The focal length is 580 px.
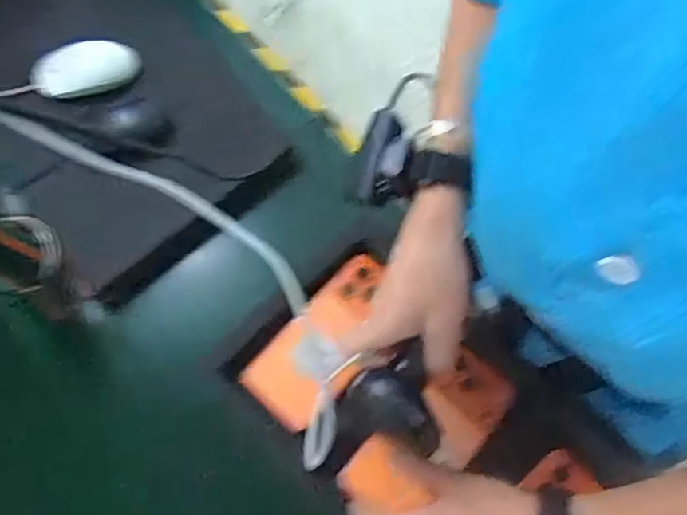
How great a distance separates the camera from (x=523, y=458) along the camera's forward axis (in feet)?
1.895

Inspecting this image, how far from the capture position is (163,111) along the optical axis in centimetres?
70.0

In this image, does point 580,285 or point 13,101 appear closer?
point 580,285

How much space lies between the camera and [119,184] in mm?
657

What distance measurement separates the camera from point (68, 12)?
83.8 centimetres

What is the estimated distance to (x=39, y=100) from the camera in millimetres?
669

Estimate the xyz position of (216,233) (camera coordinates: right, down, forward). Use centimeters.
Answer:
(-14.8, -2.7, 67.7)

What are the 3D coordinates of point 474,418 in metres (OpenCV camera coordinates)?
(0.116, 0.144, 0.517)

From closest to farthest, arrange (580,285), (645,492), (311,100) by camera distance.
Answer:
(580,285)
(645,492)
(311,100)

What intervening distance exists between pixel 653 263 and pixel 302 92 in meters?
1.273

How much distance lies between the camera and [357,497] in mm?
480

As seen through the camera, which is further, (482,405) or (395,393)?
(482,405)

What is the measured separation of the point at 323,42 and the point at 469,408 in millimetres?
1458

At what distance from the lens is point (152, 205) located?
2.168 feet

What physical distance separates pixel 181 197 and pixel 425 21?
1766 millimetres

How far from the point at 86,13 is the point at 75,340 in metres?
0.500

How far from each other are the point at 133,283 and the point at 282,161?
0.740ft

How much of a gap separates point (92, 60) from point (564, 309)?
1.952 ft

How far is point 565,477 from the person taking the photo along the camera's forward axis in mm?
500

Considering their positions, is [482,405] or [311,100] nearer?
[482,405]

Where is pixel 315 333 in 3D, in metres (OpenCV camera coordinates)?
(-0.026, 0.071, 0.538)

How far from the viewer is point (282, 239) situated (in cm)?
69.7

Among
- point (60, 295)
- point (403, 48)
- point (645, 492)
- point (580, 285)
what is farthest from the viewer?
point (403, 48)
